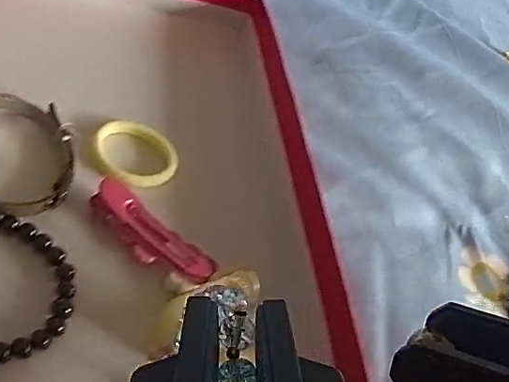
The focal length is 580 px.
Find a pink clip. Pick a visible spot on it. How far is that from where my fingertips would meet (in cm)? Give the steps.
Where the fingertips would meet: pixel (232, 319), depth ~ 13.1 cm
Pink clip: pixel (111, 206), depth ~ 22.7 cm
Forward = object depth - fingertip depth = 22.7 - 13.1 = 9.6 cm
Right of the fingertips ~ -4.8 cm
Down from the fingertips ~ -2.0 cm
Straight-line distance = sqrt(forward**2 + right**2 + down**2) = sqrt(9.6**2 + (-4.8)**2 + (-2.0)**2) = 10.9 cm
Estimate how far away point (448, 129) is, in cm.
36.4
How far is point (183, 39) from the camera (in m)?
0.332
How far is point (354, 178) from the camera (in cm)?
30.8
